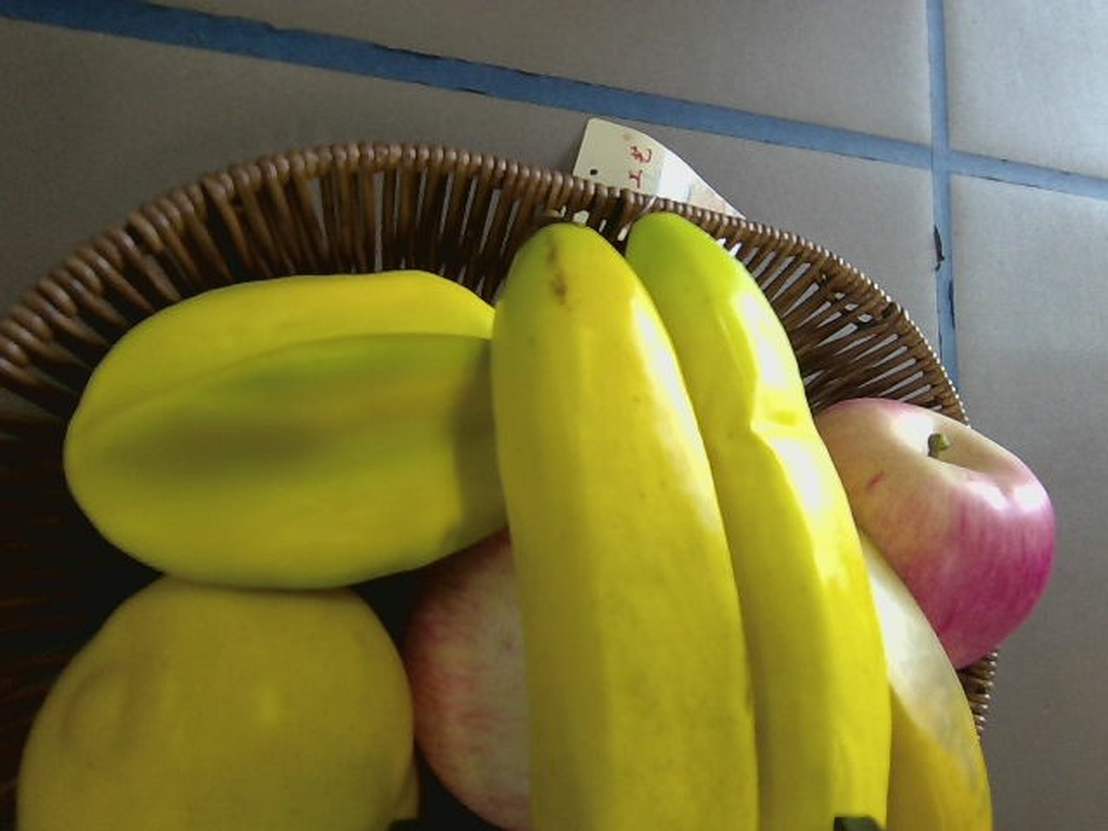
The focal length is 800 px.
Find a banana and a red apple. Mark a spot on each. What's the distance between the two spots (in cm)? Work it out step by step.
Banana: at (629, 601), depth: about 12.8 cm
Red apple: at (956, 511), depth: about 20.8 cm
Gap across the image: about 9.3 cm
Depth gap = 20.8 - 12.8 = 8.0 cm
Straight-line distance = sqrt(gap across the image^2 + depth gap^2) = sqrt(9.3^2 + 8.0^2) = 12.3 cm
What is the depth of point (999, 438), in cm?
34.9
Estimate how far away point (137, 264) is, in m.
0.165
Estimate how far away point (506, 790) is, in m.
0.165
